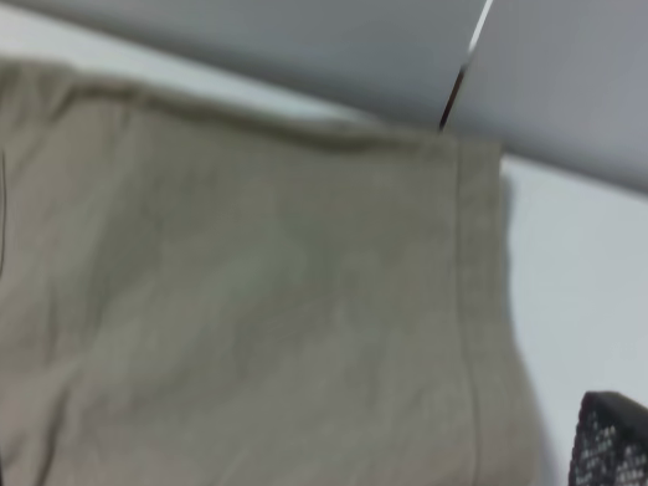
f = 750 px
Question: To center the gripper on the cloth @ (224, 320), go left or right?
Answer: For the cloth, it's left.

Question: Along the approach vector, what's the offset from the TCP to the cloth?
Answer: I'd say 0.218 metres.

